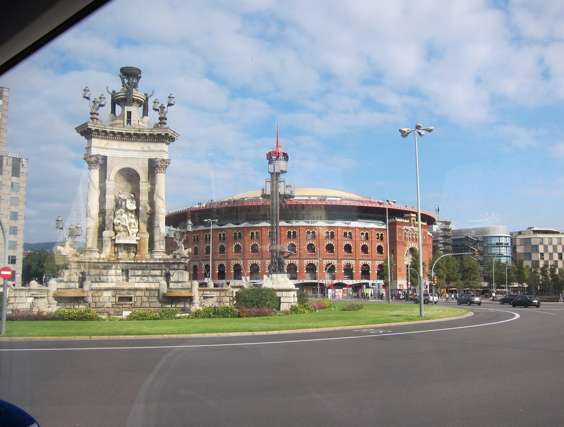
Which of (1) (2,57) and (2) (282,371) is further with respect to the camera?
(2) (282,371)

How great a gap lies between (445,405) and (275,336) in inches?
422

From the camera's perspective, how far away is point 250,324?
22.4 meters

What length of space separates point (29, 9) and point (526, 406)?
8.67 meters

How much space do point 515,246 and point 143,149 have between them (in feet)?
214

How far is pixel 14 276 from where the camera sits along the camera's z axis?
1658 cm

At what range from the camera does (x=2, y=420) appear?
108 inches

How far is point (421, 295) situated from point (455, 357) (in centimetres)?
1547

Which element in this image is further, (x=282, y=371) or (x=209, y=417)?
(x=282, y=371)

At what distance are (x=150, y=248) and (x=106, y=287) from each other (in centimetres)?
446

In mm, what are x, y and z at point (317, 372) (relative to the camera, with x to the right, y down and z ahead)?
(752, 3388, 10375)

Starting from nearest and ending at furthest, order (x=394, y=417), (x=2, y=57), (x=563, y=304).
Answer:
(x=2, y=57)
(x=394, y=417)
(x=563, y=304)

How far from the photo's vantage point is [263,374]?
10281 millimetres

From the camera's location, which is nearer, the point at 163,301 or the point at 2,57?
the point at 2,57

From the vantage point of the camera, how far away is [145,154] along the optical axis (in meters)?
32.0

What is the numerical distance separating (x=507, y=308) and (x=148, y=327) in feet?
114

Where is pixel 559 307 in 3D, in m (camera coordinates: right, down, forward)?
(26.00, 8.80, 45.69)

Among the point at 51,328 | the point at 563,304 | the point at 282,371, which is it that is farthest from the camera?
the point at 563,304

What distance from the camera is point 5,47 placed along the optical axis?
18.8 ft

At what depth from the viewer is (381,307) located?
38406mm

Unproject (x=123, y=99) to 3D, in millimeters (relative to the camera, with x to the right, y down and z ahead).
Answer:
(-10425, -7533, 32156)

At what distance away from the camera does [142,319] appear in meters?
25.0

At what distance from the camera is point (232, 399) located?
8.18 metres
